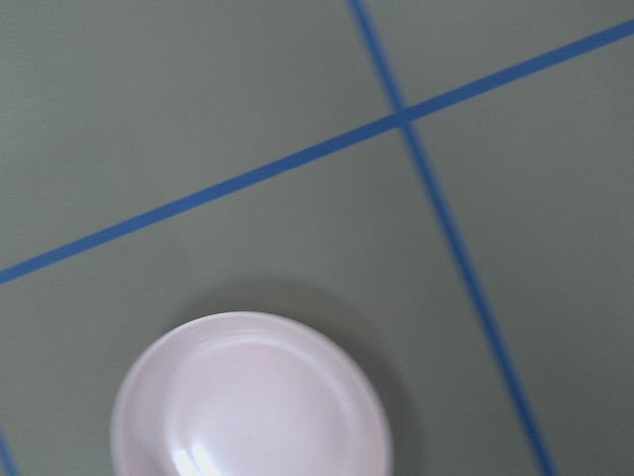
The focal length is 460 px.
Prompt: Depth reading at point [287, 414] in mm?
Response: 345 mm

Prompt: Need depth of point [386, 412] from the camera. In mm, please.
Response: 344 mm

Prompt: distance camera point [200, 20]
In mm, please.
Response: 344 mm

